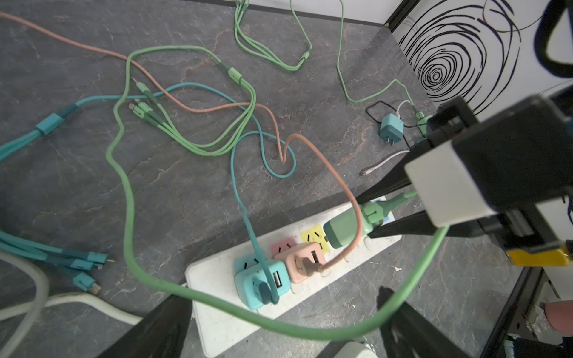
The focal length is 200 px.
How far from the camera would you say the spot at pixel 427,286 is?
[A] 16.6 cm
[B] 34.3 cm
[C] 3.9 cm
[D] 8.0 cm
[B] 34.3 cm
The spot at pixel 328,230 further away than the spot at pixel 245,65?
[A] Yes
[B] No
[B] No
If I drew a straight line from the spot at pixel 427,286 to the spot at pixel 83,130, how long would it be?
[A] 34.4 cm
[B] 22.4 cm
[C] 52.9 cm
[C] 52.9 cm
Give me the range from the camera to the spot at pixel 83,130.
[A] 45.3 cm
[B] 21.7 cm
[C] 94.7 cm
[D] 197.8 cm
[B] 21.7 cm
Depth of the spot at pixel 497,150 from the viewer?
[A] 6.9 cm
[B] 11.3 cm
[A] 6.9 cm
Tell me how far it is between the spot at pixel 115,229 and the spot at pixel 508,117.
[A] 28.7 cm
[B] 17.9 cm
[A] 28.7 cm
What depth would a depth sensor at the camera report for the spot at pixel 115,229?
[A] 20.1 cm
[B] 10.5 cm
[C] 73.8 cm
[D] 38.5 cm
[A] 20.1 cm
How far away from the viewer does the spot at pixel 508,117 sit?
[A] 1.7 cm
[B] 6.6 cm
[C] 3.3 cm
[B] 6.6 cm
